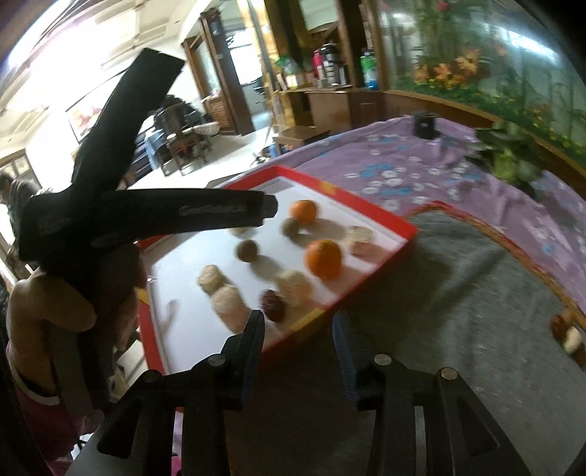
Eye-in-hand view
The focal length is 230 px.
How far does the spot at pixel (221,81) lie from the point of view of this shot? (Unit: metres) About 2.599 m
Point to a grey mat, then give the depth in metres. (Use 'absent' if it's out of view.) (440,293), 0.170 m
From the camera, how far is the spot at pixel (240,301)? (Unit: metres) About 0.171 m
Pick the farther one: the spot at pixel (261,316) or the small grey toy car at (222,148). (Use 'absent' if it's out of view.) absent
